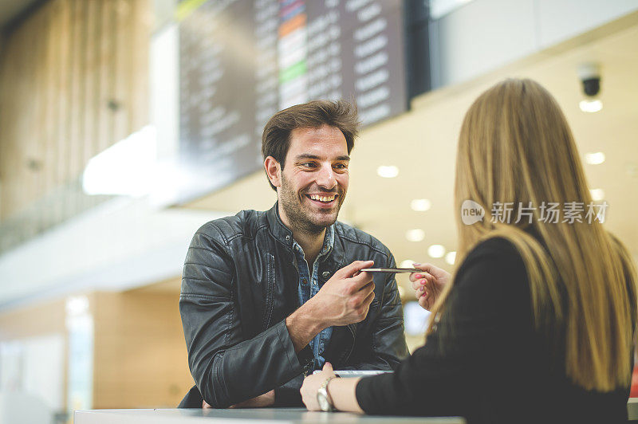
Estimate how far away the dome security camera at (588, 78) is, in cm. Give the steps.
Endpoints: (587, 63), (593, 98)
Real span ~ 18.0 cm
Apparent span = sqrt((593 - 587)**2 + (98 - 63)**2) = 36 px
Focal length ~ 710 px
Depth = focal length * real span / apparent span = 710 * 18.0 / 36 = 355.0 cm
